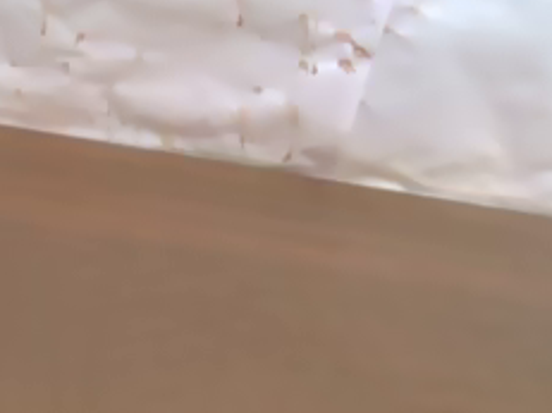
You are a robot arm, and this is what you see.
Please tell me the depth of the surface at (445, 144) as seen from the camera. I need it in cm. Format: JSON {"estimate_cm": 69.7}
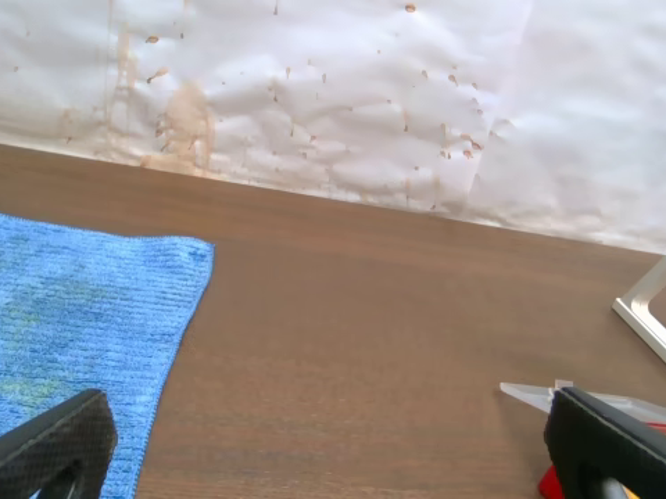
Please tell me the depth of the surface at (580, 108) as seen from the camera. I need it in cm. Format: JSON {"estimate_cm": 59.6}
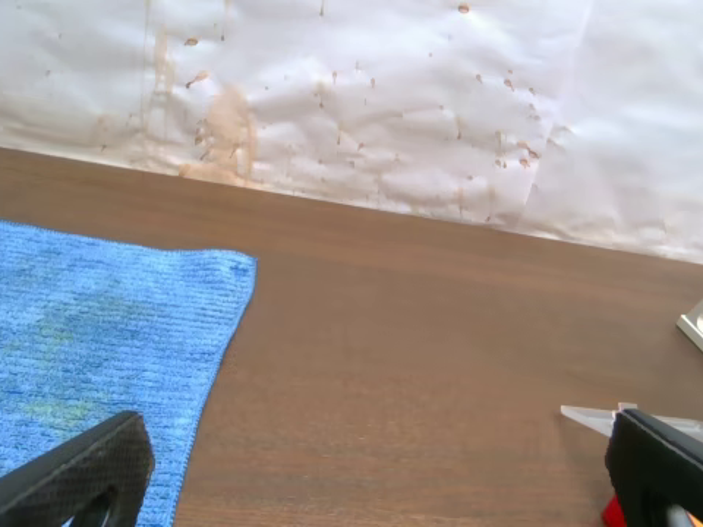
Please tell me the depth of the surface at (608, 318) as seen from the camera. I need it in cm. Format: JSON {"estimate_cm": 48.9}
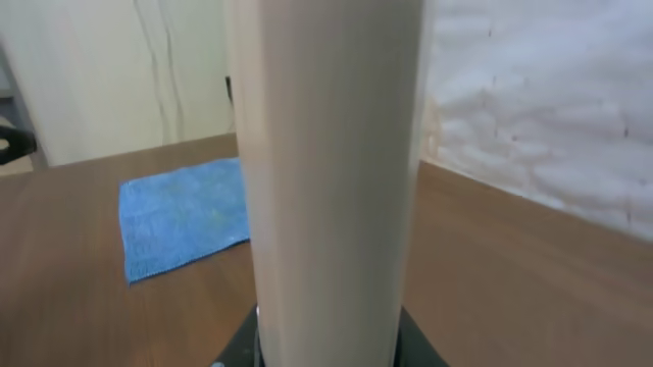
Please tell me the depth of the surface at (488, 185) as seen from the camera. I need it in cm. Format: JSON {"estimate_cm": 51.5}
